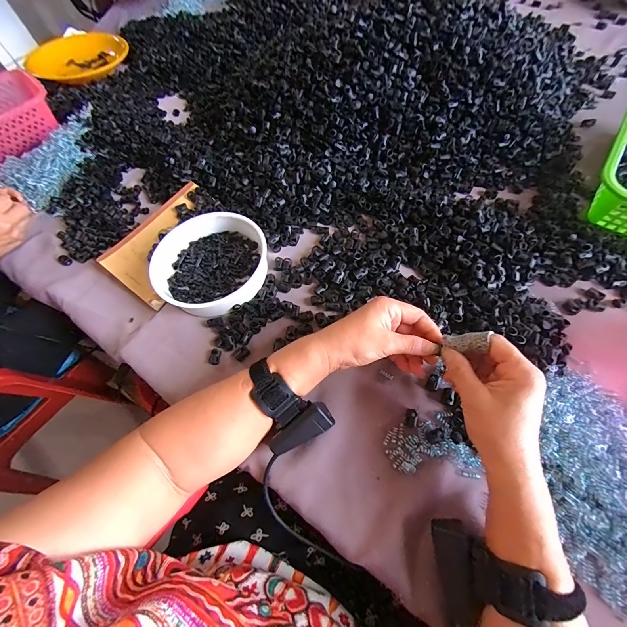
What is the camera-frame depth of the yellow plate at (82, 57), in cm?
77.5
